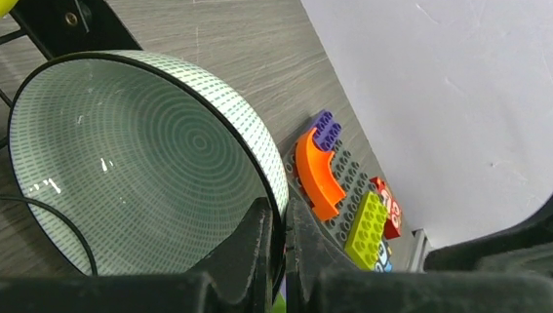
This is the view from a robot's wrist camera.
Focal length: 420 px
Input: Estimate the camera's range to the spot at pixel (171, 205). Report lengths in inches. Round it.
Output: I'd say 7 inches.
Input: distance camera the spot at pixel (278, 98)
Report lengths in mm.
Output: 422 millimetres.
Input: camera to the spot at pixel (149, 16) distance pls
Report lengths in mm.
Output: It's 309 millimetres away.
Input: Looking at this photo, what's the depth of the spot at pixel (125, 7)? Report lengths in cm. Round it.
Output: Close to 29 centimetres.
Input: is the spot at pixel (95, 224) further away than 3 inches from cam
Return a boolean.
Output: true
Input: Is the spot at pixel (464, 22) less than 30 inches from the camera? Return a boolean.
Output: true
